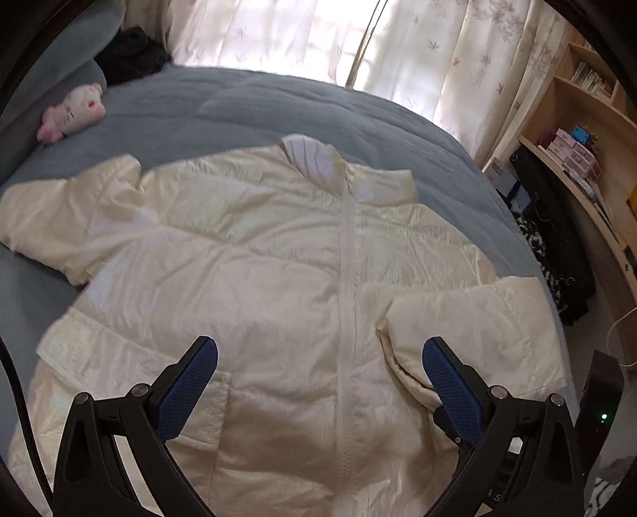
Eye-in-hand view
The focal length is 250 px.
Is the blue bed near 247,107 more distant from the camera than 20 centimeters?
A) Yes B) No

A

How much distance lies between the blue bed near 247,107 and the spot at pixel 492,213, point to point?
A) 19.5 centimeters B) 69.8 centimeters C) 36.9 centimeters

B

Guess how far the spot at pixel 180,445 is from the lens.
A) 23.2 centimeters B) 11.5 centimeters

B

farther from camera: the spot at pixel 222,238 or the spot at pixel 259,438?
A) the spot at pixel 259,438 B) the spot at pixel 222,238

B

What's the depth of the spot at pixel 492,213 in this frame?
A) 53.9 centimeters B) 28.1 centimeters

A

